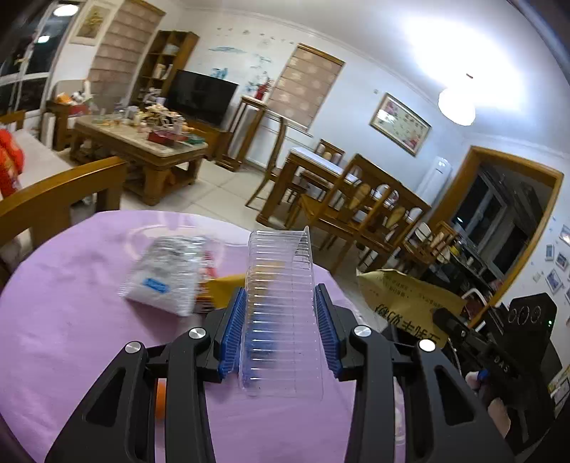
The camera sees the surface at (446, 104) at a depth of 1.52 meters.
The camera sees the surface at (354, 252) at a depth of 2.77 meters.
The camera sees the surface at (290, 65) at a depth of 2.86 meters.
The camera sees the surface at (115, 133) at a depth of 1.33 meters.
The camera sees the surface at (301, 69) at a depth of 2.88 meters.
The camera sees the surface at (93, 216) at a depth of 0.26 meters.
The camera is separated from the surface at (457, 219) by 3.48 meters.
